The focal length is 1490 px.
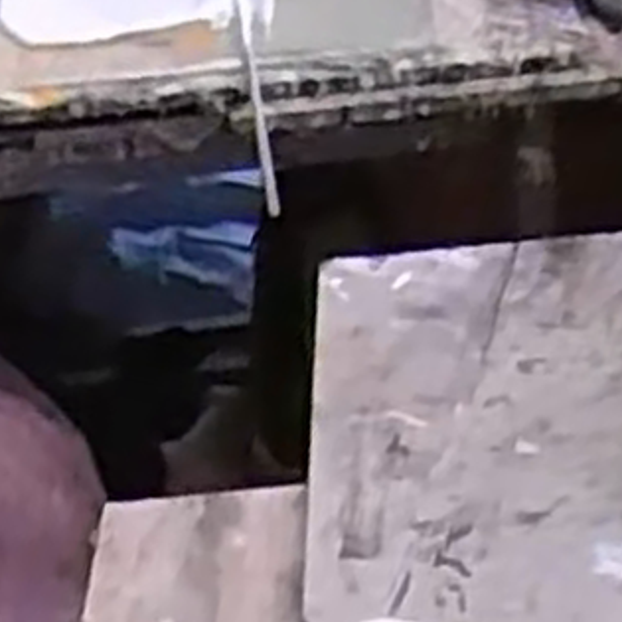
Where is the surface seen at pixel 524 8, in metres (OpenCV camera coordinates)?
(0.143, -0.203, 0.978)

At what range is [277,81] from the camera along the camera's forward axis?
0.929 m

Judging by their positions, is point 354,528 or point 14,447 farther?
point 14,447

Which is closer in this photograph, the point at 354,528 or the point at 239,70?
the point at 354,528

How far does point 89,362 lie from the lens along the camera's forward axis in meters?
1.802

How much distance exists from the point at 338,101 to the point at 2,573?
13.78 inches

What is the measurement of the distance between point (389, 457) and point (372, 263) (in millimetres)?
142

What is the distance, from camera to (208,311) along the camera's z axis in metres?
1.917

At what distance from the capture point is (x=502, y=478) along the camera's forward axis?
22.96 inches

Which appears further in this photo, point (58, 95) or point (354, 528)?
point (58, 95)

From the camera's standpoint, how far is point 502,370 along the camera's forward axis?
0.640 metres

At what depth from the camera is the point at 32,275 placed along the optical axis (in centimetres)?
190.4

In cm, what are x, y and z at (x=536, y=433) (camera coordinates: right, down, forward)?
(9.1, 5.0, 60.3)

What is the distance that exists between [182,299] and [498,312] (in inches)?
50.29

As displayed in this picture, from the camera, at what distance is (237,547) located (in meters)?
0.585

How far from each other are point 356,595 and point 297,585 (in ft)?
0.084

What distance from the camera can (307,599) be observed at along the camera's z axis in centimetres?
54.9

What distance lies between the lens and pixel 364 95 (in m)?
0.923

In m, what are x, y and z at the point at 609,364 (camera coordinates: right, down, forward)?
(0.128, 0.023, 0.634)

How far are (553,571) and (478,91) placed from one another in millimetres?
447

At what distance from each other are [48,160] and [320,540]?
18.50 inches
